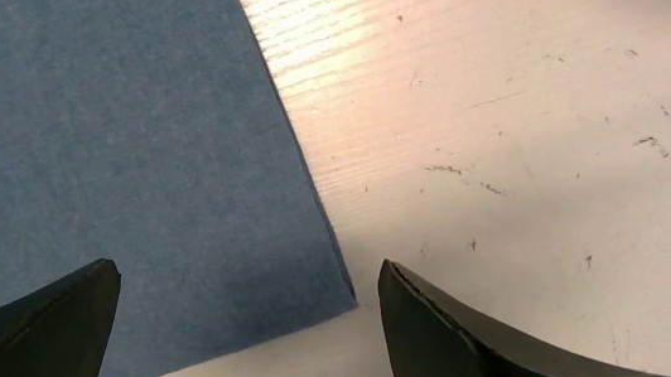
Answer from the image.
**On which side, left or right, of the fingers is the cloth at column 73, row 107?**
Left.

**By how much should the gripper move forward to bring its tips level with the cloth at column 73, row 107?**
9.8 cm.

